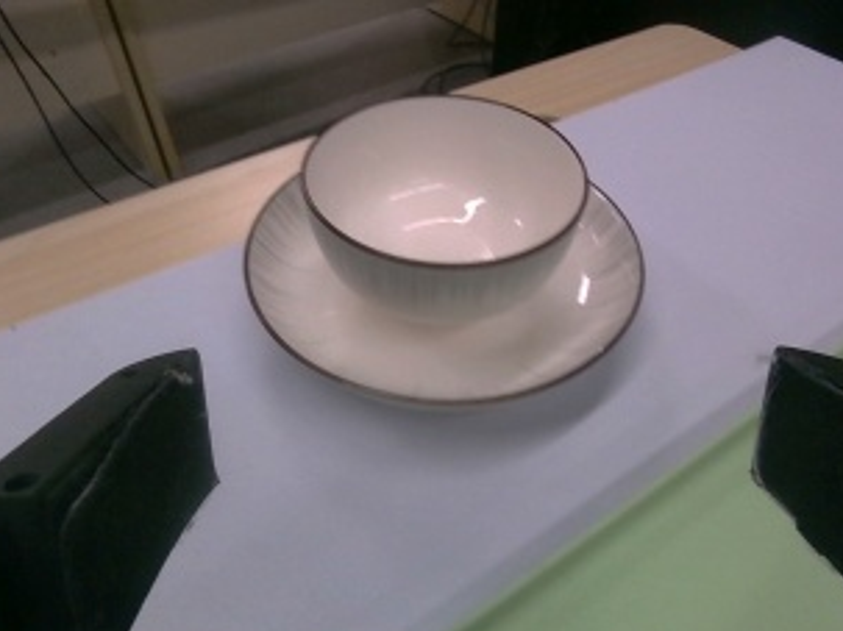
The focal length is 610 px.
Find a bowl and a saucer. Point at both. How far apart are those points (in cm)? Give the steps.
Bowl: pixel (446, 179), depth: about 29.1 cm
Saucer: pixel (499, 357), depth: about 26.9 cm
Gap in the image plane: about 8.8 cm
Depth gap = 29.1 - 26.9 = 2.2 cm
Straight-line distance = sqrt(gap in the image plane^2 + depth gap^2) = sqrt(8.8^2 + 2.2^2) = 9.1 cm
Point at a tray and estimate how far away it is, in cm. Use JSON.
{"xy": [696, 585], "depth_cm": 20.7}
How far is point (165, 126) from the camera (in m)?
1.332
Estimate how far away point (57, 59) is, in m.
1.157
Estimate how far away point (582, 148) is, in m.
0.383
